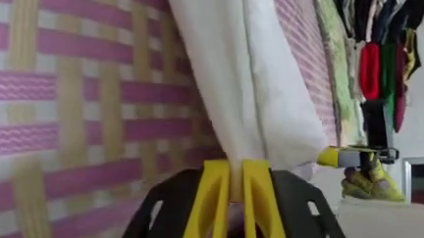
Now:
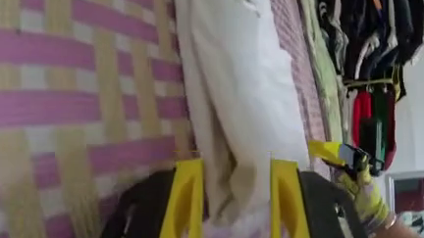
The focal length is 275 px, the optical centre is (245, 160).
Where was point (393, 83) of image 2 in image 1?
[407, 51]
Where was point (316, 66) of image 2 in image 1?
[320, 10]
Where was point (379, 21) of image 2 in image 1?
out of view
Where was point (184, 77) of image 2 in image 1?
out of view
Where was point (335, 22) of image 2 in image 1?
out of view
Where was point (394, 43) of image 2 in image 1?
out of view
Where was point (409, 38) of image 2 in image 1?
out of view
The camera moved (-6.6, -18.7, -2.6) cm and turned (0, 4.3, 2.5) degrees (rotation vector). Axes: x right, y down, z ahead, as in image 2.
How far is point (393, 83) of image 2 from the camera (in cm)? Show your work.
In image 1: (407, 51)
Lens distortion: too large to triangulate
Estimated depth ≈ 128.9 cm
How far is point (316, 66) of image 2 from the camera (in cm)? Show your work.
In image 1: (320, 10)
Lens distortion: too large to triangulate
Estimated depth ≈ 82.2 cm
